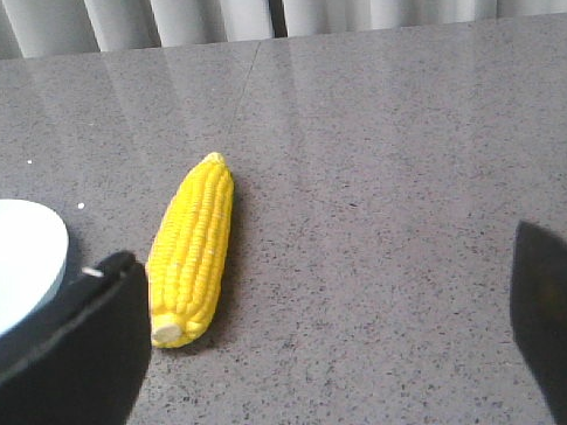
Prompt: How wide should I open the fingers to get around the cob? Report lengths in metres.
Response: about 0.045 meters

